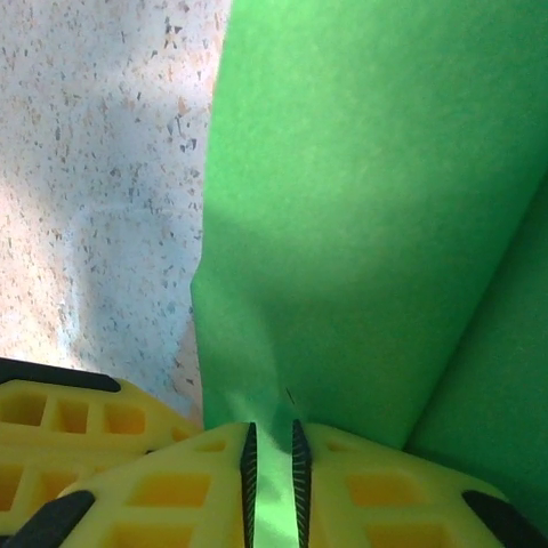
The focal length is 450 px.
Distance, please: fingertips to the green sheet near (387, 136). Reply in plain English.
The straight-line distance between the gripper tips and the green sheet near (387, 136) is 6.4 cm.
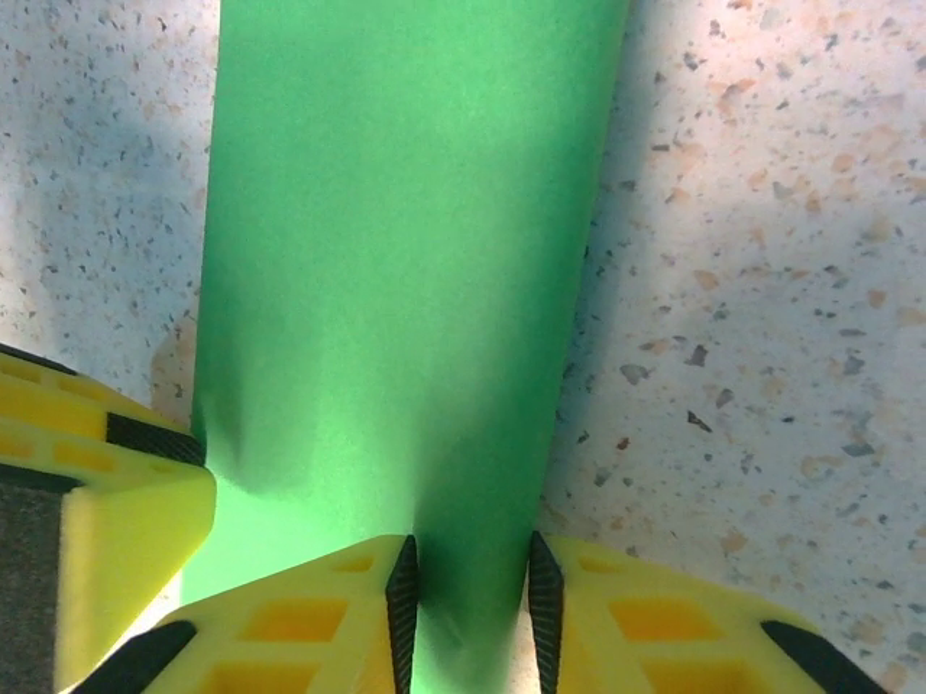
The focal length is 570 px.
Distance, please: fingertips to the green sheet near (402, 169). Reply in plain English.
The straight-line distance between the gripper tips and the green sheet near (402, 169) is 6.6 cm.
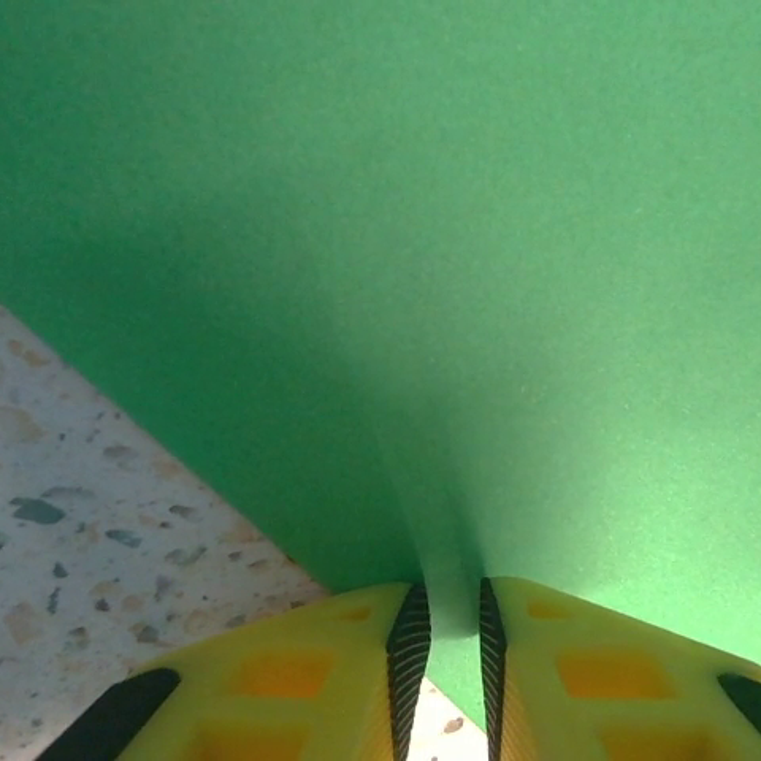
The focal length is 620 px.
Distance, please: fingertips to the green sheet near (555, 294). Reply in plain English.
The straight-line distance between the gripper tips and the green sheet near (555, 294) is 4.9 cm.
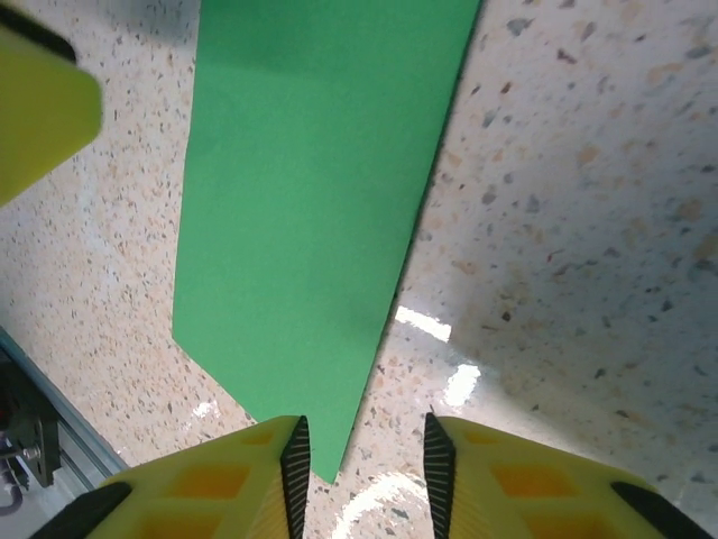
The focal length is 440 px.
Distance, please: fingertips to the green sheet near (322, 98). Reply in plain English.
The straight-line distance between the gripper tips and the green sheet near (322, 98) is 8.8 cm.
